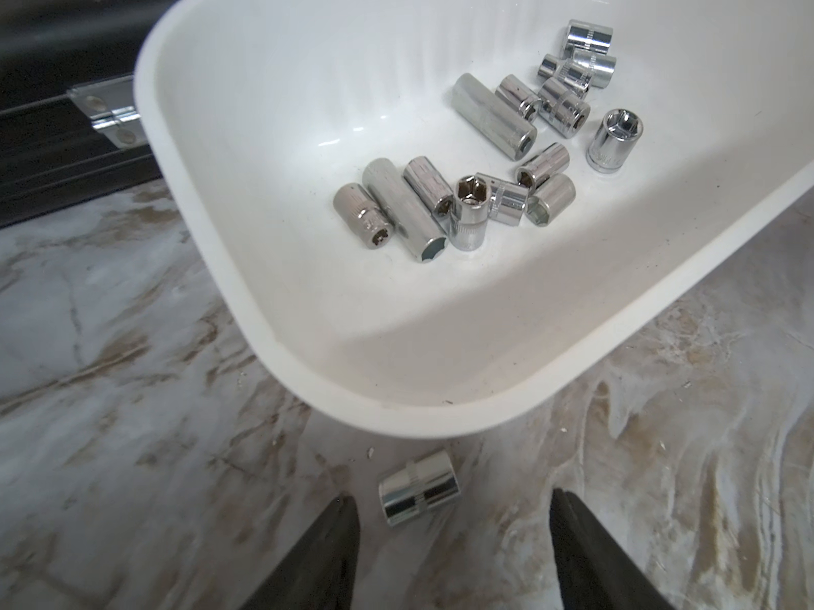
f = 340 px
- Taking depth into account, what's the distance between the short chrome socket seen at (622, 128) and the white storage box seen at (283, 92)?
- 6.2 inches.
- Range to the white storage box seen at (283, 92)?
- 5.7 inches.
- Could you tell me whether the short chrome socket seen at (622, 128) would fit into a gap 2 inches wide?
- Yes.
